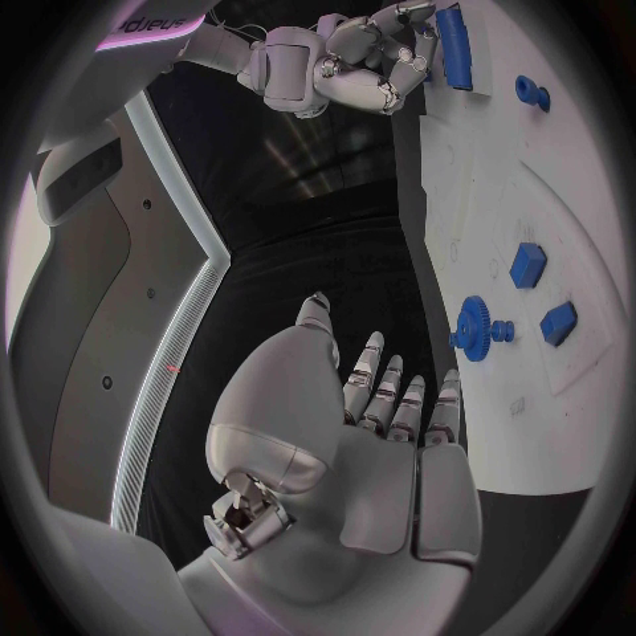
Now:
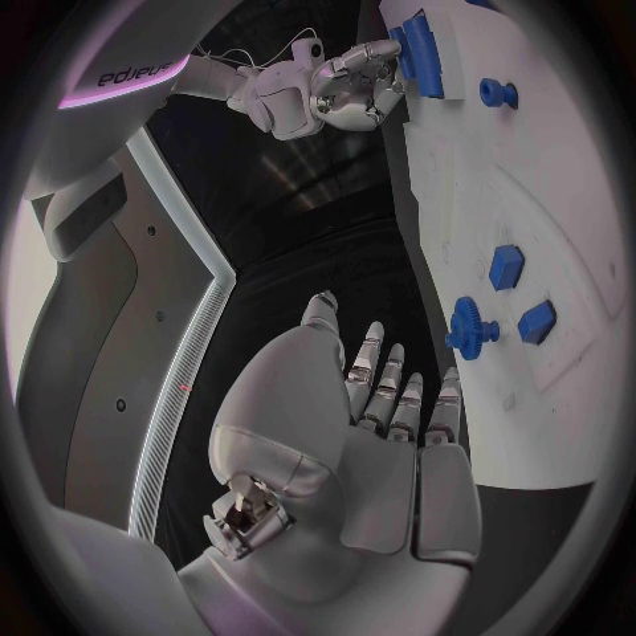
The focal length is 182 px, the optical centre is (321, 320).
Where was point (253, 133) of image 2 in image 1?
[260, 115]
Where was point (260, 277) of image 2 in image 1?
[255, 261]
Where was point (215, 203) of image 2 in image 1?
[214, 181]
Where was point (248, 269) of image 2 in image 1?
[243, 252]
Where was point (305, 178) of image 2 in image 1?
[307, 166]
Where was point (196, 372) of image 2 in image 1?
[185, 354]
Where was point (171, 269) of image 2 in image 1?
[165, 246]
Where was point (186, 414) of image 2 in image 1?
[172, 395]
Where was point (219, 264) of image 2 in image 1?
[214, 245]
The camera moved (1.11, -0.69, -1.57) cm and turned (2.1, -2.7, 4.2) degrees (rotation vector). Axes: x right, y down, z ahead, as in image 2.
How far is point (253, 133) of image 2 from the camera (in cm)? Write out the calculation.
Match in image 1: (260, 115)
Lens distortion: too large to triangulate
Estimated depth ≈ 72.2 cm
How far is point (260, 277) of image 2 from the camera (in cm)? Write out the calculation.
Match in image 1: (255, 261)
Lens distortion: too large to triangulate
Estimated depth ≈ 131.3 cm
